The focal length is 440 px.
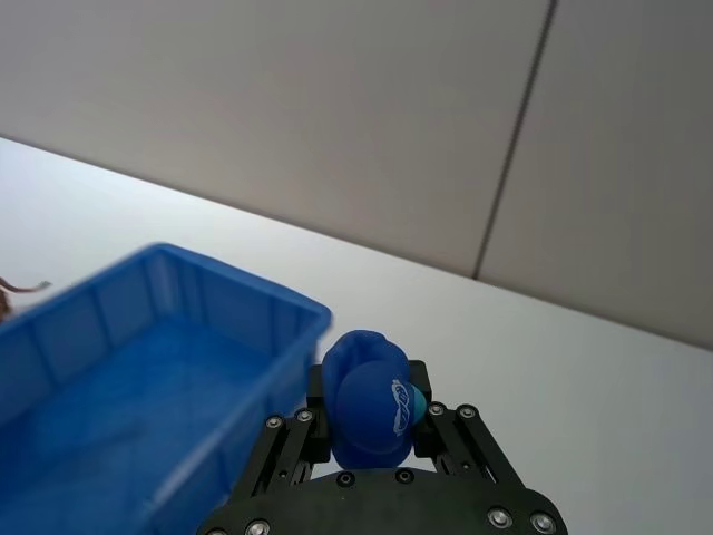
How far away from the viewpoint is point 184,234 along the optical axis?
52.4 centimetres

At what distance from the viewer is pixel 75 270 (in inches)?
17.85

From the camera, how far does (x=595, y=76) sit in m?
0.365

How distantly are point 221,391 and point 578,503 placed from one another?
264mm

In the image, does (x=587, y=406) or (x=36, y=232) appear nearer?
(x=587, y=406)

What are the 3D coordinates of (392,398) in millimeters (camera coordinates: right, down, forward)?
(12, 42, 143)

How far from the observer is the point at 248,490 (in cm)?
11.8

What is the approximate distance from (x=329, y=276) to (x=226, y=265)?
0.146 m

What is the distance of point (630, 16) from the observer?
0.337 metres

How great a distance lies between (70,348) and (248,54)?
352 millimetres

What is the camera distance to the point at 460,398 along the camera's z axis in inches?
14.03

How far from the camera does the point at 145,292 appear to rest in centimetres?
37.3

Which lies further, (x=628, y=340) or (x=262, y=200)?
(x=262, y=200)

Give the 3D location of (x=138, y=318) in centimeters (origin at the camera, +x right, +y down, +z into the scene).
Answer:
(-18.5, 4.3, 37.3)

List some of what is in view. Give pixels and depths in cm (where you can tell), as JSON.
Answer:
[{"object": "brown animal doll", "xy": [3, 302]}, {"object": "box", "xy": [240, 280], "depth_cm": 34.4}, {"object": "blue toy", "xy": [373, 407], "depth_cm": 14.2}]

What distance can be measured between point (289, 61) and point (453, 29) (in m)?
0.179

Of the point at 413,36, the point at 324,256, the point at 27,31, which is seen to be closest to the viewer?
the point at 413,36

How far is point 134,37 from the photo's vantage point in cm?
53.3
